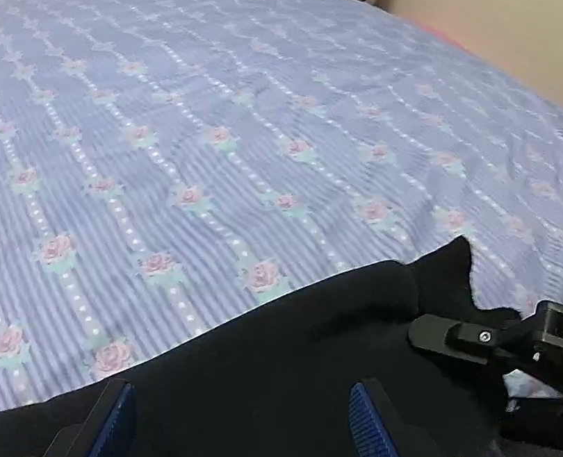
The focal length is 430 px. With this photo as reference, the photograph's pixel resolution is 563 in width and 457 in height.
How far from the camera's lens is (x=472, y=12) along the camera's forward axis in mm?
1297

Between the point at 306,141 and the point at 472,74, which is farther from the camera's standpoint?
the point at 472,74

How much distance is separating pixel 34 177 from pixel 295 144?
0.214 meters

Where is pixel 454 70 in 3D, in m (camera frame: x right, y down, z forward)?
(0.247, -0.228, 0.544)

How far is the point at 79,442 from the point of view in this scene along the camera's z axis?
0.244 ft

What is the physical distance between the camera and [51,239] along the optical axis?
255 millimetres

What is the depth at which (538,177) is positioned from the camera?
0.389 metres

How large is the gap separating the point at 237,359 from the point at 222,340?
11 millimetres

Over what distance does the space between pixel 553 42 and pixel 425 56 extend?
3.172ft

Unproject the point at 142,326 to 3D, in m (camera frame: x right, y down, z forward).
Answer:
(-0.077, 0.054, 0.225)

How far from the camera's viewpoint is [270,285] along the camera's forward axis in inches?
10.10

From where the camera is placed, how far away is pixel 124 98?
1.258 feet

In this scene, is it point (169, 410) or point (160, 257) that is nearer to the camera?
point (169, 410)

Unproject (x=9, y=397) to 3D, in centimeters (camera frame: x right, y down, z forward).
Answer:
(-14.2, 8.6, 17.9)

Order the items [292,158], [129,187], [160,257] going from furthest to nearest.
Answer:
[292,158], [129,187], [160,257]

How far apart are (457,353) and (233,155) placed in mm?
224

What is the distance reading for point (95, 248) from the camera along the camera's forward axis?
0.838 ft

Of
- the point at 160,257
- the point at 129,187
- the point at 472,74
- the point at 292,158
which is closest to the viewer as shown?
the point at 160,257

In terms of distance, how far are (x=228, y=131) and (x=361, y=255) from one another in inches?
6.25

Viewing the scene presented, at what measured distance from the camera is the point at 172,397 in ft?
0.541

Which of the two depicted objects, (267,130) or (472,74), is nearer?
(267,130)

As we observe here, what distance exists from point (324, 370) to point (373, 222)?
0.480 ft

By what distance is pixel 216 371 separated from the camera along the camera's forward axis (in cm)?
17.4
